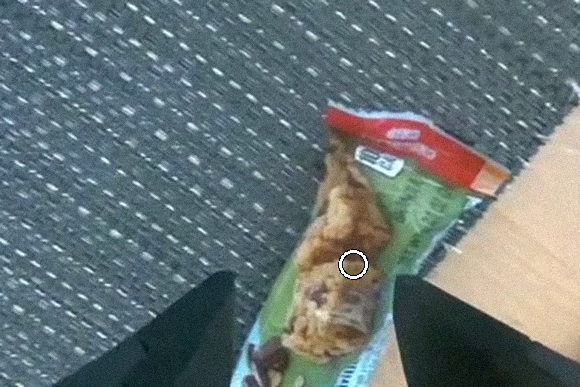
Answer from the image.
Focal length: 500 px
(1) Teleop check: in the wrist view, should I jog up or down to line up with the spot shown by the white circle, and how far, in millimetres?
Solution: up by 1 mm
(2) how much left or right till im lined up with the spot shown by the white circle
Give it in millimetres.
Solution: right by 9 mm
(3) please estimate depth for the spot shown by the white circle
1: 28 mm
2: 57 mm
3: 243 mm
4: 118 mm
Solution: 4
